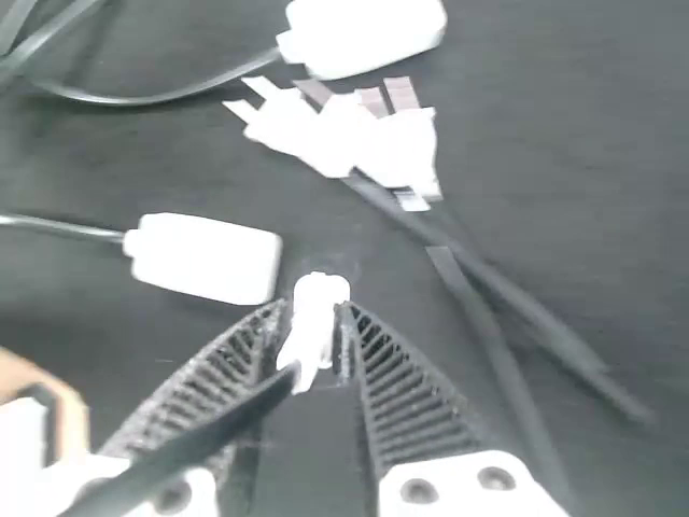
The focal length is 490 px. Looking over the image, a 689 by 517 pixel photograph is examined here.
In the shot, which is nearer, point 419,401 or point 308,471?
point 419,401

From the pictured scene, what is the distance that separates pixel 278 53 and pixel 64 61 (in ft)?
0.328

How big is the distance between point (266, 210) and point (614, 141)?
0.477 ft

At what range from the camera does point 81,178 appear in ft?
0.718

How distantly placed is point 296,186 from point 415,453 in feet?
0.476

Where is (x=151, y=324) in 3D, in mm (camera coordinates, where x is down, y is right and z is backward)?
(32, -83, -217)

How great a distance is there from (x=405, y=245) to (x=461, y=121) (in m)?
0.056

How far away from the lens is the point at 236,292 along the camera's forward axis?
19.8 centimetres

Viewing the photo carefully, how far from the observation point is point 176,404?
91 mm

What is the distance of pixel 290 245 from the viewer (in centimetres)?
21.0

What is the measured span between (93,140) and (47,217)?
0.040 metres

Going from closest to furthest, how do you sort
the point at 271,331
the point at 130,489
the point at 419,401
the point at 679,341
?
1. the point at 130,489
2. the point at 419,401
3. the point at 271,331
4. the point at 679,341

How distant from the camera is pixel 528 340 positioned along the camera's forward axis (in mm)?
201

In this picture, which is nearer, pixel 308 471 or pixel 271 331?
pixel 271 331

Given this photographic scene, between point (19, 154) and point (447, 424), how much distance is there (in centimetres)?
22.4

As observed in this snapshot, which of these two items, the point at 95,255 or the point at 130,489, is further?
the point at 95,255

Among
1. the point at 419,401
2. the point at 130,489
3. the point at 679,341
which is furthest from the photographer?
the point at 679,341

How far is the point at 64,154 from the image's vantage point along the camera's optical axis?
220 mm

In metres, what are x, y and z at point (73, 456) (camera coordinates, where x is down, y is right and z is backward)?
(0.091, -0.118, -0.218)

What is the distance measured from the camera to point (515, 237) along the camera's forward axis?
0.202m

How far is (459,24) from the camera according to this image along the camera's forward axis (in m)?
0.203

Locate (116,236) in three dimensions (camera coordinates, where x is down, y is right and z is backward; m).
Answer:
(-0.007, -0.098, -0.217)

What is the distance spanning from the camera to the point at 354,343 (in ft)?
0.372
